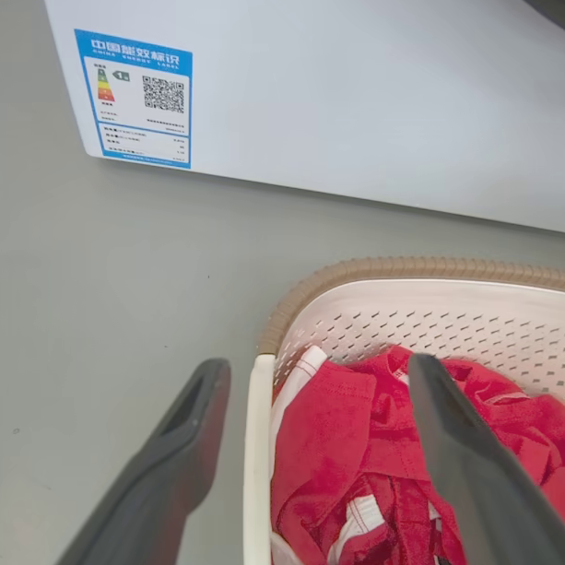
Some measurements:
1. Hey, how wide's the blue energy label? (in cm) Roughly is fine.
roughly 7 centimeters
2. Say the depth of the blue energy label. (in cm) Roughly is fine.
roughly 29 centimeters
